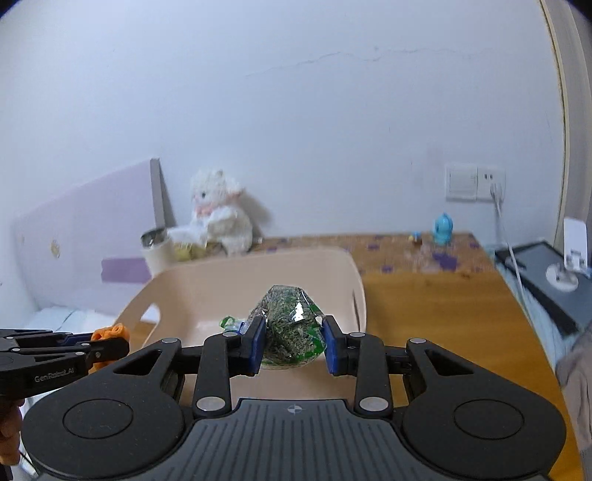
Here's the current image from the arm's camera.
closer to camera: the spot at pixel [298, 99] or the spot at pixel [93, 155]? The spot at pixel [298, 99] is closer to the camera.
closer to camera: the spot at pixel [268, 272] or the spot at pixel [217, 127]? The spot at pixel [268, 272] is closer to the camera.
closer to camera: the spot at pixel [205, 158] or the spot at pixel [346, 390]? The spot at pixel [346, 390] is closer to the camera.
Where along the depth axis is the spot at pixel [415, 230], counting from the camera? 0.67 m or so.
